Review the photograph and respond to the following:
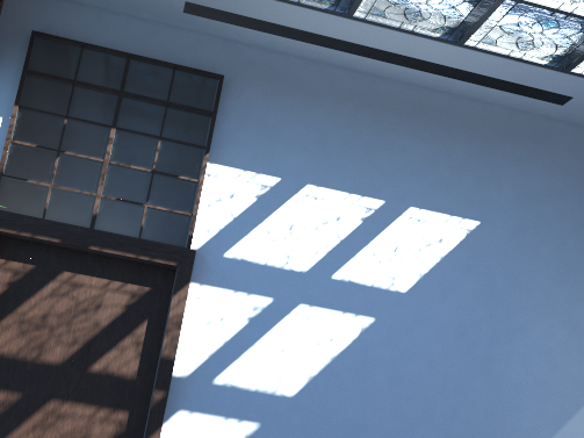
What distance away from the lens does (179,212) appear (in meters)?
7.04

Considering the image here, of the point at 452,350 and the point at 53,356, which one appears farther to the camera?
the point at 452,350

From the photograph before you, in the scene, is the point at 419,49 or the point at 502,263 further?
the point at 502,263

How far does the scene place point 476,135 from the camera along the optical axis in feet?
25.1

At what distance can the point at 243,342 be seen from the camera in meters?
7.00

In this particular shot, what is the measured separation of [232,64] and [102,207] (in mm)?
1396

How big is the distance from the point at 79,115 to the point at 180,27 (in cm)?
97

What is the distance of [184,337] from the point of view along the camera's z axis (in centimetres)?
693

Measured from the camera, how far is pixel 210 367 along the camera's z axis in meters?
6.92

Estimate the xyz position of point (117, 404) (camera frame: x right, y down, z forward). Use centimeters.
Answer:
(-115, 123, 682)

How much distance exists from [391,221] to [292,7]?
1.69 metres

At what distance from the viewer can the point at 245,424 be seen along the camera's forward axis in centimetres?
688

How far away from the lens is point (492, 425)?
7196mm

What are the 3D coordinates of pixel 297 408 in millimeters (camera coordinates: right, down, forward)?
(40, 1288, 6972)

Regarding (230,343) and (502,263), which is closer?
(230,343)

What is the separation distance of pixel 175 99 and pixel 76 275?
1396mm

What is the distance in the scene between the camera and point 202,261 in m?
7.06

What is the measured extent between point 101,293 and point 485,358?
8.96ft

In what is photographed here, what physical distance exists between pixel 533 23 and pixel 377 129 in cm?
153

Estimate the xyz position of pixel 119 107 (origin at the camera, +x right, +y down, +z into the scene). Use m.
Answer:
(-1.18, -0.76, 7.11)

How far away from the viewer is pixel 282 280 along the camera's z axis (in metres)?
7.13
